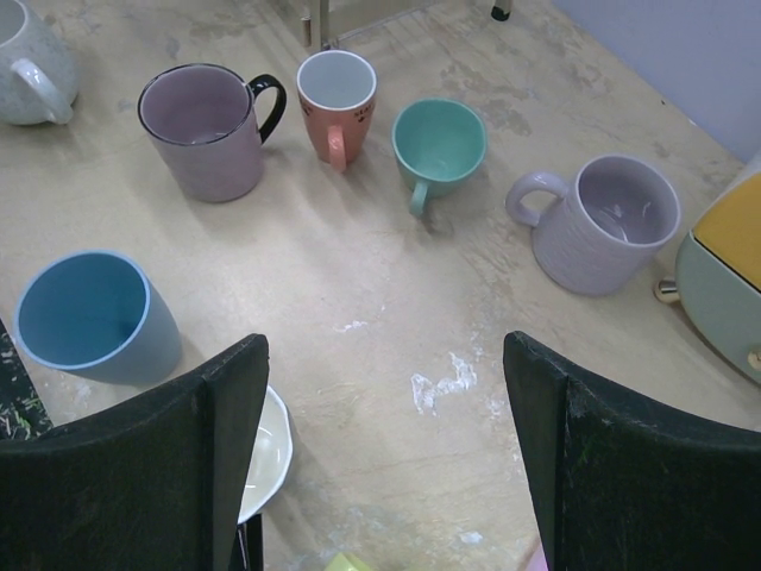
which is closer to the gripper fingertips, the blue mug at [93, 320] or the pale green mug at [440, 133]?
A. the blue mug
B. the pale green mug
A.
camera frame: the location of the white mug at [38, 68] relative to the pale green mug at [440, 133], as left/right, up/down, forward/back distances?
A. left 0.347 m, down 0.036 m and back 0.062 m
B. right 0.347 m, up 0.036 m and back 0.062 m
C. left 0.347 m, up 0.036 m and back 0.062 m
D. right 0.347 m, down 0.036 m and back 0.062 m
C.
